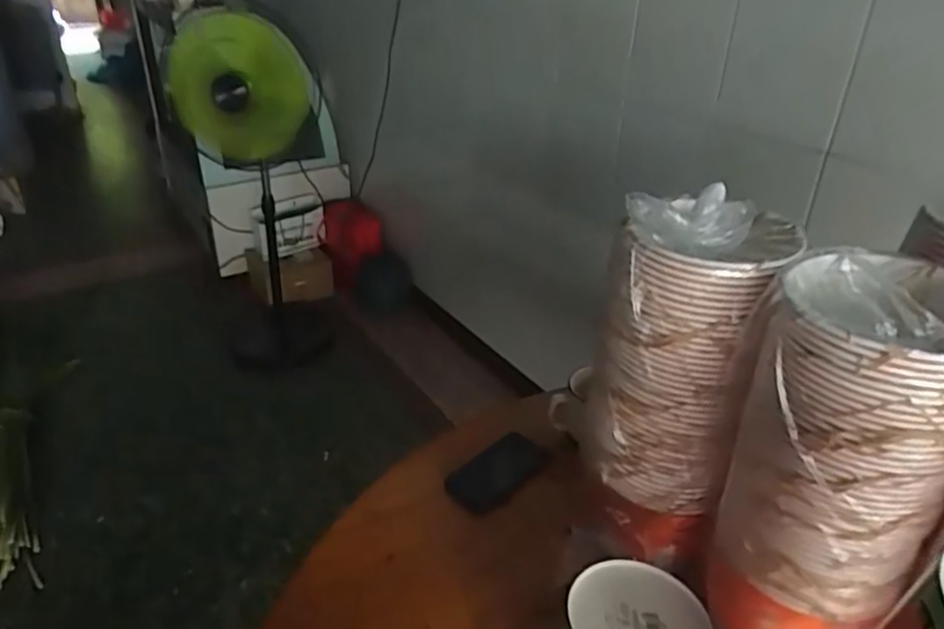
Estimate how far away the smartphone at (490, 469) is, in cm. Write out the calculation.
Edge pixels: (456, 503), (539, 445)
True span across the line of sight ≈ 15.0 cm
Apparent span = √((539 − 456)² + (503 − 445)²) = 101 px
Focal length ≈ 660 px
Depth = focal length × true span / apparent span = 660 × 15.0 / 101 = 98.0 cm
